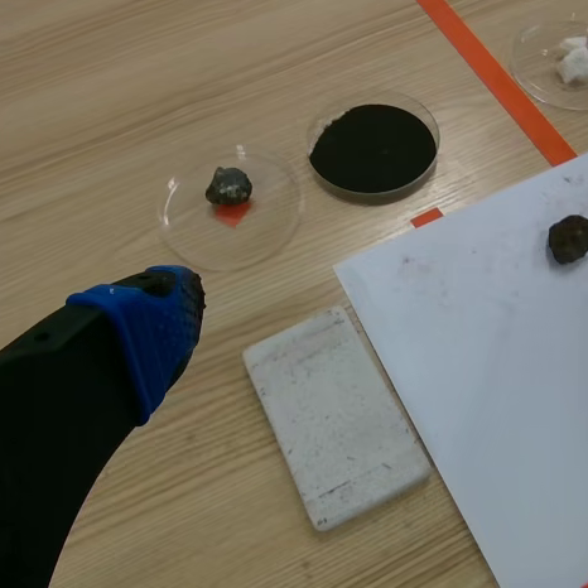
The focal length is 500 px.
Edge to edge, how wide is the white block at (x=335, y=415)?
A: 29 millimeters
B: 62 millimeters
B: 62 millimeters
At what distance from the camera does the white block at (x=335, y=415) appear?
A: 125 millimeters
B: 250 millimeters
B: 250 millimeters
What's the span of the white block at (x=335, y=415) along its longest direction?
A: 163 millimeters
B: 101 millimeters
B: 101 millimeters
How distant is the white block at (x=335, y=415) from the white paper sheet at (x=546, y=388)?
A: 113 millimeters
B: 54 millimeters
A: 113 millimeters
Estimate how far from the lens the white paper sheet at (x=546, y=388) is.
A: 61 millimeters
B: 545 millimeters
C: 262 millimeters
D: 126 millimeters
C: 262 millimeters
